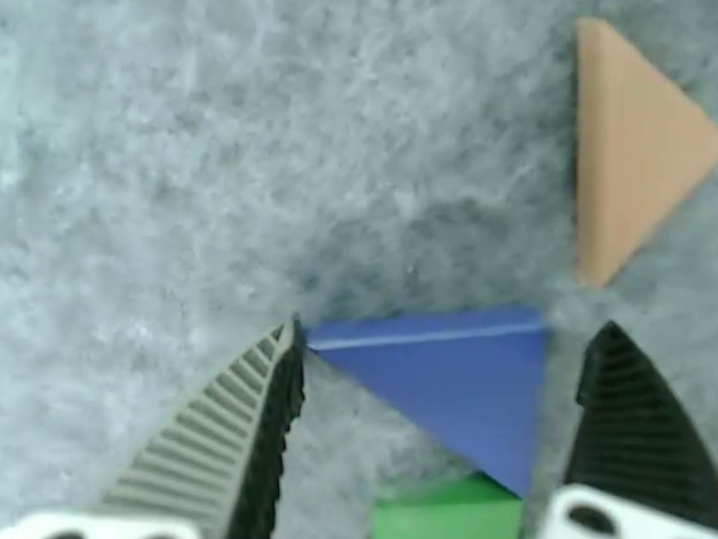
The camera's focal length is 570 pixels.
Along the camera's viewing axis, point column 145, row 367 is 5.1 inches out.
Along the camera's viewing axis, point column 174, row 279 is 4.7 inches out.
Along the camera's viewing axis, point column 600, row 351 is 4.3 inches out.
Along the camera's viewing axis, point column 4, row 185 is 4.3 inches out.
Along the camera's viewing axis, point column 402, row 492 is 5.7 inches out.
